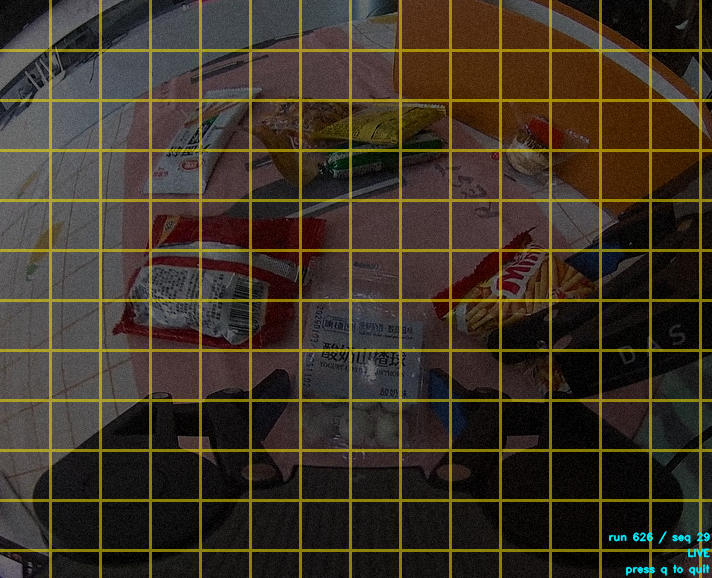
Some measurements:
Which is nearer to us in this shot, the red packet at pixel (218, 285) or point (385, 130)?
the red packet at pixel (218, 285)

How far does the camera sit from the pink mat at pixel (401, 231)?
19.9 cm

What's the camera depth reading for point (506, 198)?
21.2 cm

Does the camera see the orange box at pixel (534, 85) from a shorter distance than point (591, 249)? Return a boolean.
false

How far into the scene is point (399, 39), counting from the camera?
21.7 cm

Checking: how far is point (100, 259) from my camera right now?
19.7 cm

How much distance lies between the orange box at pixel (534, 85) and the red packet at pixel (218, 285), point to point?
24.7 cm

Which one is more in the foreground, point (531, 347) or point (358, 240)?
point (531, 347)

